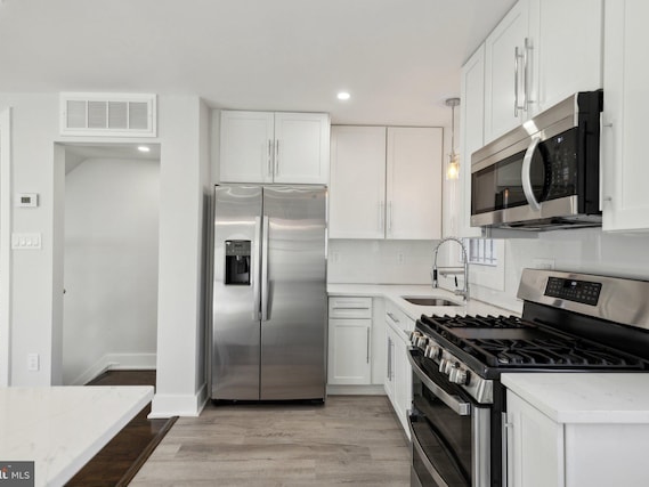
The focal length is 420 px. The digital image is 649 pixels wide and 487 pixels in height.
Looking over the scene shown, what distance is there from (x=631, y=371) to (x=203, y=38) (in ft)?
8.12

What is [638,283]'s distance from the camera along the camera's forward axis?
4.69 feet

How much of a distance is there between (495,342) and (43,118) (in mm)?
3516

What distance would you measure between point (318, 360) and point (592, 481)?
8.15 ft

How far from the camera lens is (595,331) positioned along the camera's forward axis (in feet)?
5.24

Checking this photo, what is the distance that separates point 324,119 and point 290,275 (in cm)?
139

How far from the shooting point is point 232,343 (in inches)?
131

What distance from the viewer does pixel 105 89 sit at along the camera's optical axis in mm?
3123

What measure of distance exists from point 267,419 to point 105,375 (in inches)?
81.9

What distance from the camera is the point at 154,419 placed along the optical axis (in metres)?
3.18

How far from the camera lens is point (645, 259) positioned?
1.48 meters

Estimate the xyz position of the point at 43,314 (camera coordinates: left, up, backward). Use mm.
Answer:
(2154, -543, -3178)

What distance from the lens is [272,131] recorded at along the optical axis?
3.60 meters

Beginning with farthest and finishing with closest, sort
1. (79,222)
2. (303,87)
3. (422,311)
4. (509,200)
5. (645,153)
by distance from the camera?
(79,222) → (303,87) → (422,311) → (509,200) → (645,153)

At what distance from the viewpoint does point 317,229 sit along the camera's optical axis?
11.1ft

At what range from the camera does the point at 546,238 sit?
7.02ft

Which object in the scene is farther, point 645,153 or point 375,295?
point 375,295

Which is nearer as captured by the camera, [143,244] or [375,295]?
[375,295]

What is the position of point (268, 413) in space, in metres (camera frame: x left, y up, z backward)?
(0.44, -1.33, -3.27)

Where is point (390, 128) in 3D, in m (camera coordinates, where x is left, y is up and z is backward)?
(-0.62, 1.09, -3.94)

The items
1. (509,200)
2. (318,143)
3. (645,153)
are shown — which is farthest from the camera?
(318,143)

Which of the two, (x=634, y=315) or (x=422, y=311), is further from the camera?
(x=422, y=311)

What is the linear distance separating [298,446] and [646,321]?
2120 mm
